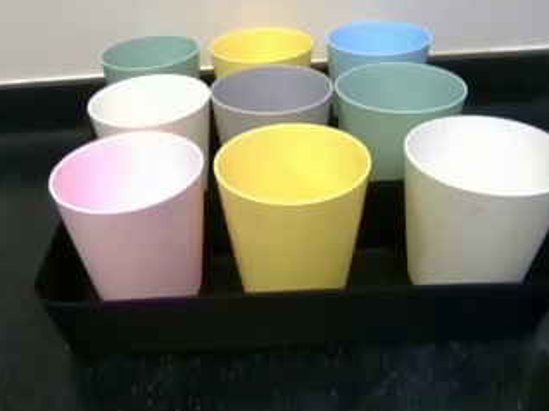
Knock the pink cup at pixel 130,213 into the white cup at pixel 484,196: which way does the white cup at pixel 484,196 go on camera, left or right? Right
Should someone behind the camera, looking the same way, grab the pink cup at pixel 130,213 with their right or left hand if they want to reach across their body? Right
